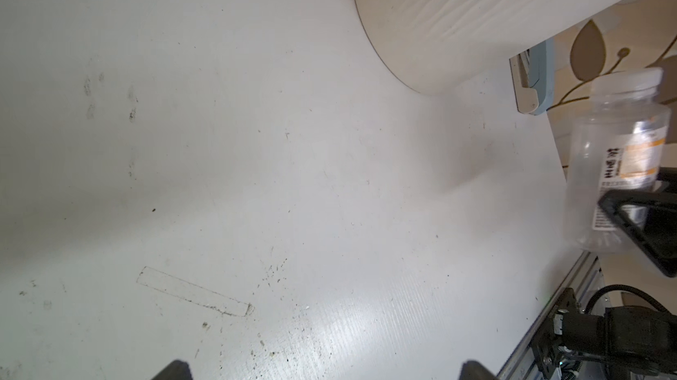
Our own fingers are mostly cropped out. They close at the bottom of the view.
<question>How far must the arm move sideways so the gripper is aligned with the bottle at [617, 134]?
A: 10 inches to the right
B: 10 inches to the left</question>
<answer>A</answer>
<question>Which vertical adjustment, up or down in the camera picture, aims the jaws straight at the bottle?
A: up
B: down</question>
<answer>A</answer>
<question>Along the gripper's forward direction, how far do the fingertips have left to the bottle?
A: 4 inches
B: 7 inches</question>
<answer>B</answer>
